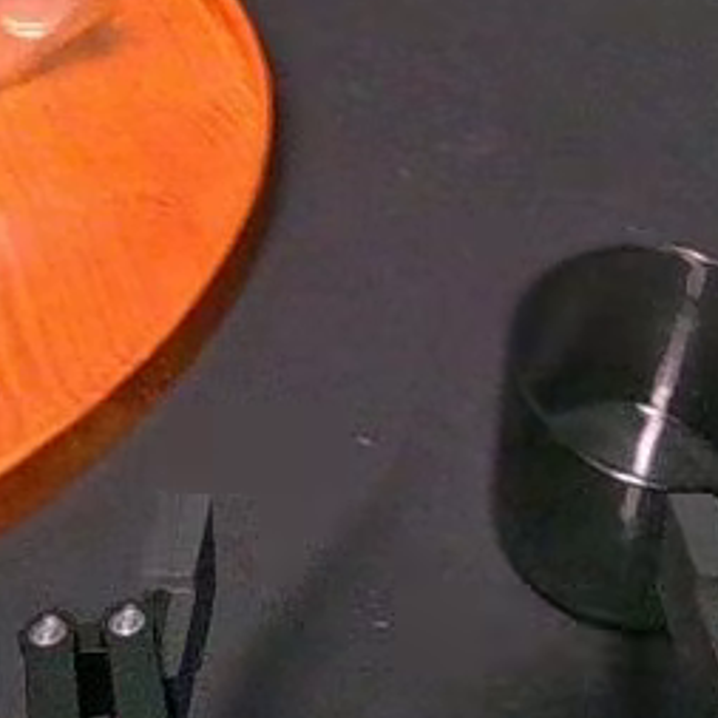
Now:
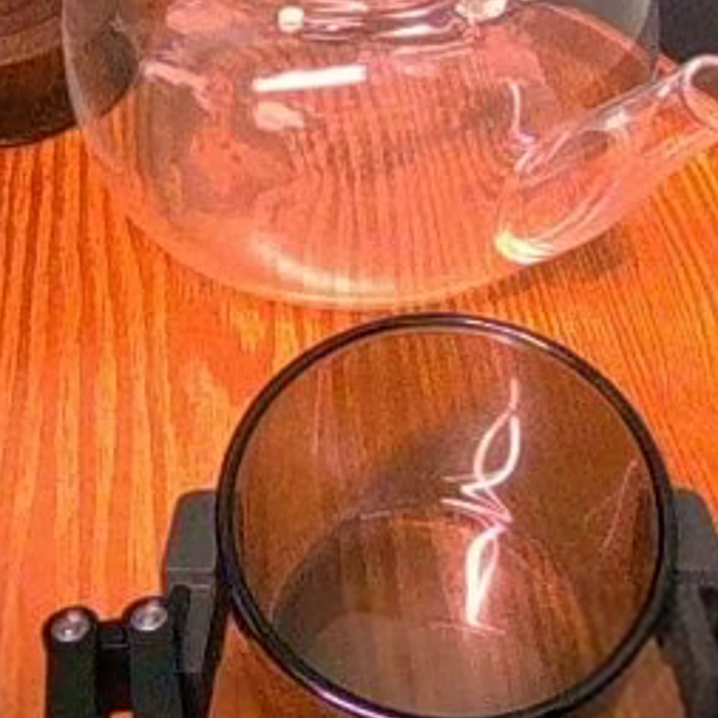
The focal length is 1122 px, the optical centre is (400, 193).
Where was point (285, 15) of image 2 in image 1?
out of view
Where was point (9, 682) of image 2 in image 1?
out of view
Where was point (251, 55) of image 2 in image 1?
out of view
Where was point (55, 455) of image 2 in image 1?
out of view
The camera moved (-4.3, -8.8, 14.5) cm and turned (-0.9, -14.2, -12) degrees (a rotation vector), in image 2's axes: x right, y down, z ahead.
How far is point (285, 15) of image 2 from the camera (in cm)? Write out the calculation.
In image 1: out of view, so can't triangulate
Estimated depth ≈ 22.8 cm
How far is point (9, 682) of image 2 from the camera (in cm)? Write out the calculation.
In image 1: out of view, so can't triangulate
Estimated depth ≈ 20.5 cm
